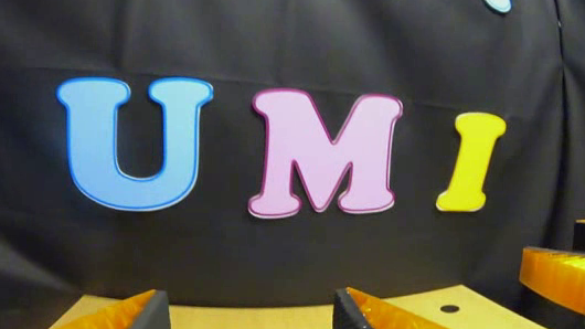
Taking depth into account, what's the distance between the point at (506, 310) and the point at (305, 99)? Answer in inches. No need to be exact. about 34 in
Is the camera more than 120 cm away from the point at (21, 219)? no
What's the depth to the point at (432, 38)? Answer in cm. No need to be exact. about 81 cm
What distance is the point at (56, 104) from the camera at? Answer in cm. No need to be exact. about 62 cm
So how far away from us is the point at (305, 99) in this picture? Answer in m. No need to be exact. about 0.75 m
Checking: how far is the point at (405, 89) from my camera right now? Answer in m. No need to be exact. about 0.81 m
